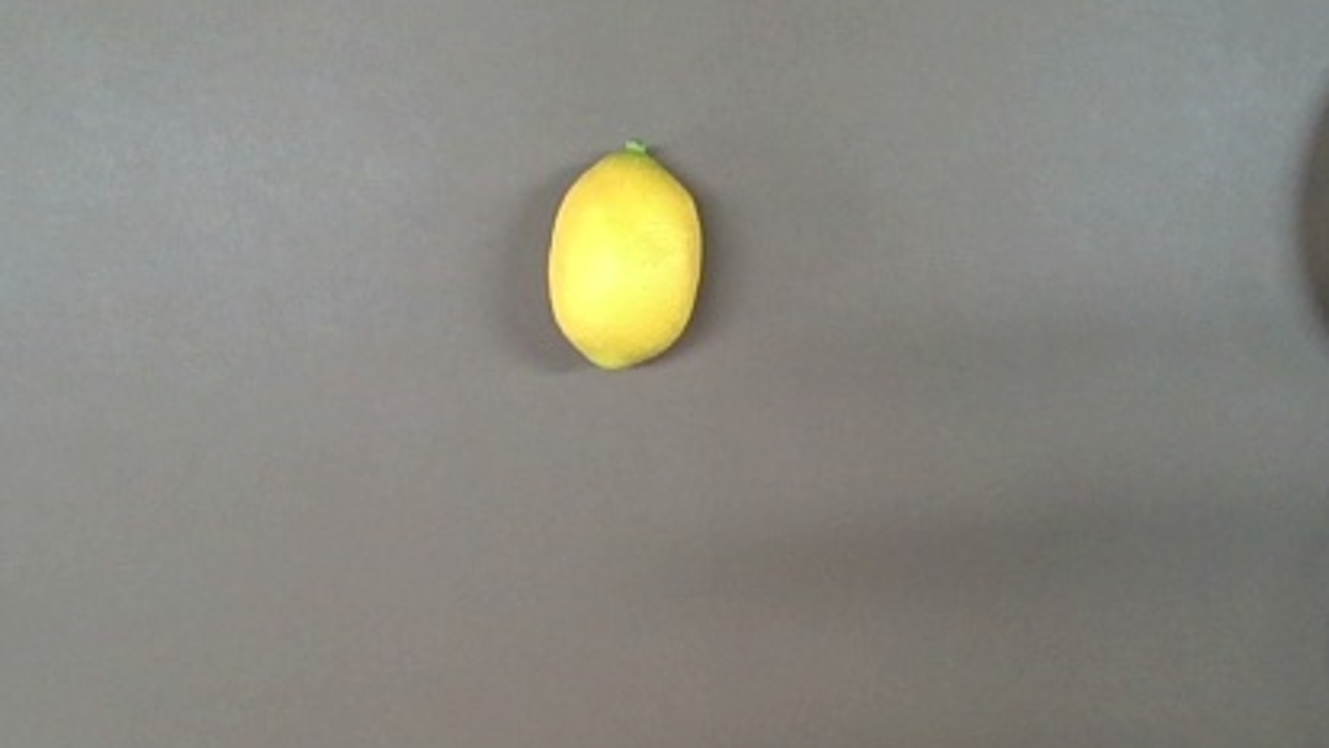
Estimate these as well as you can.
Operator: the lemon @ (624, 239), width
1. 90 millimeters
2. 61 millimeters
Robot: 2
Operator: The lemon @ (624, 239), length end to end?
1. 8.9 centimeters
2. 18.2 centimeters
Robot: 1
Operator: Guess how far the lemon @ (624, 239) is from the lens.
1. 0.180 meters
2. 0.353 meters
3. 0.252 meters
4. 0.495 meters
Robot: 4
